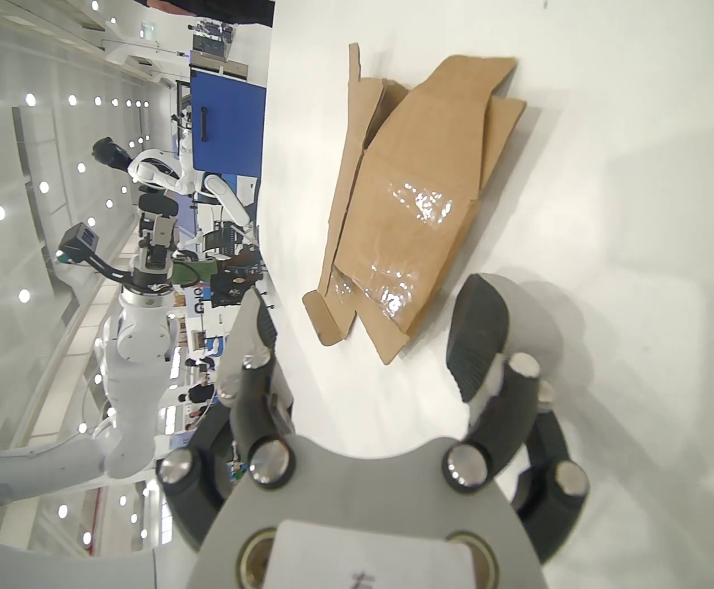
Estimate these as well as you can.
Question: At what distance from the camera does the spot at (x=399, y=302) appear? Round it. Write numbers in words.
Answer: Fourteen centimetres.

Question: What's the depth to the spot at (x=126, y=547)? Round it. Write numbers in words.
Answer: Three hundred thirteen centimetres.

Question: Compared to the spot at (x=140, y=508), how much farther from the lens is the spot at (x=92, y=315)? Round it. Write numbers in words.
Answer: One hundred thirty-five centimetres.

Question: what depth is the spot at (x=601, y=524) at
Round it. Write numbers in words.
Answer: Nine centimetres.

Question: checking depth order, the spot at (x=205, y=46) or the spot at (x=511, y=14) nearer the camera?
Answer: The spot at (x=511, y=14).

